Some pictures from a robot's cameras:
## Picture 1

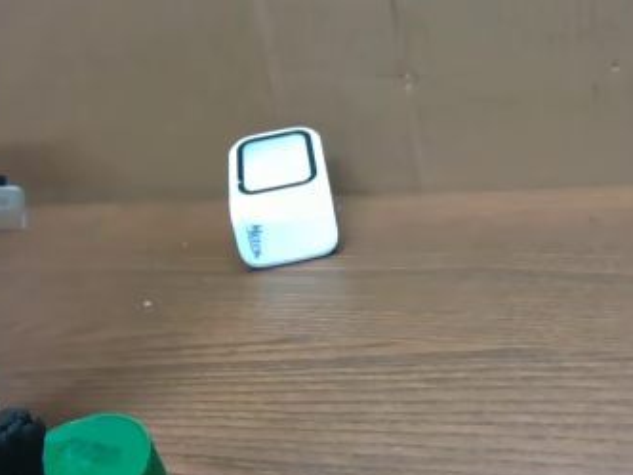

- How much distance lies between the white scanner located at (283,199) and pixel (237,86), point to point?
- 19.6 centimeters
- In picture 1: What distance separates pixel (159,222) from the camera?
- 71.4 centimeters
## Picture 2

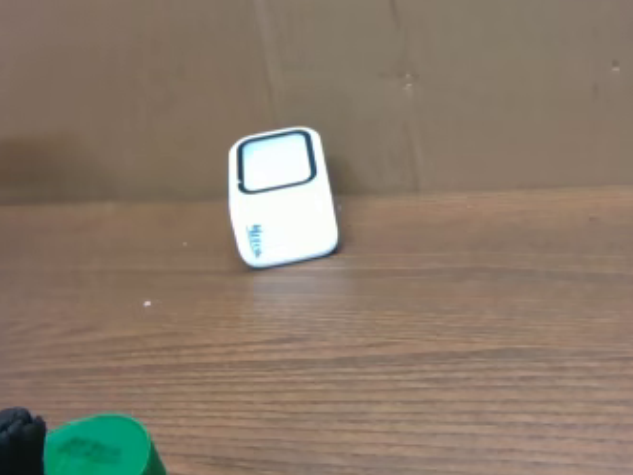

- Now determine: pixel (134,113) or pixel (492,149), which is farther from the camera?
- Pixel (134,113)
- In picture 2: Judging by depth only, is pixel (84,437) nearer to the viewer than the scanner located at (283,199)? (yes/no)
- Yes
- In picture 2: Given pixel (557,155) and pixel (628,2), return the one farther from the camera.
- Pixel (557,155)
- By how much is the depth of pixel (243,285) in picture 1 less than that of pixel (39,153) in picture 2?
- 28.9 centimeters
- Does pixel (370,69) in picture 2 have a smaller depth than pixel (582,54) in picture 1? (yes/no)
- No
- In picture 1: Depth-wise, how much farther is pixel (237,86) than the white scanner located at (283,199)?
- 13.5 centimeters
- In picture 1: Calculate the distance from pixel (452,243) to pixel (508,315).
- 12.2 centimeters
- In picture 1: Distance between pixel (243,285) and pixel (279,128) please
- 21.0 centimeters
